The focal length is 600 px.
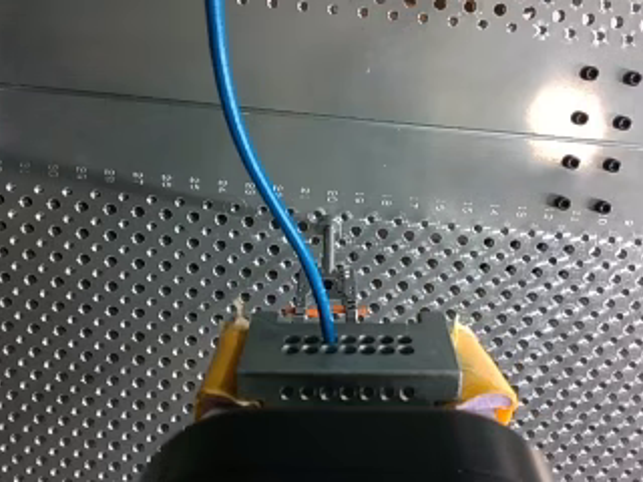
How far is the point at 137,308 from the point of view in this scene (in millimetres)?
467

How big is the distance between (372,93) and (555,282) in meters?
0.199

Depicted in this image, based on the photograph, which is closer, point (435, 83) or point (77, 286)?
point (435, 83)

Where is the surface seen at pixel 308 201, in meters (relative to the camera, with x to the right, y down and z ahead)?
(-0.009, -0.029, 0.442)

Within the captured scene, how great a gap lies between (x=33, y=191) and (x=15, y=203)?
0.66 inches

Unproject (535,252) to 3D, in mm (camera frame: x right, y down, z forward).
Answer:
(161, 8, 450)

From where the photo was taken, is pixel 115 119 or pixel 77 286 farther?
pixel 77 286

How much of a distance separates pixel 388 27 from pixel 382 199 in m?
0.117

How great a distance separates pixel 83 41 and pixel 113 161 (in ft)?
0.265

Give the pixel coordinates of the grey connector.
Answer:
(348, 356)

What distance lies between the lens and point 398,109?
42.2cm

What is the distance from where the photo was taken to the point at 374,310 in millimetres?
467

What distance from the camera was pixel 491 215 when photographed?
442 millimetres

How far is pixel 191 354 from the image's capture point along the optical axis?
0.477 meters

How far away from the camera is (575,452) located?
0.498 m

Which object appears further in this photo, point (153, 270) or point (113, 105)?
point (153, 270)

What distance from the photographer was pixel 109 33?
412 mm

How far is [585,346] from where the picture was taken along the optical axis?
47.0 cm
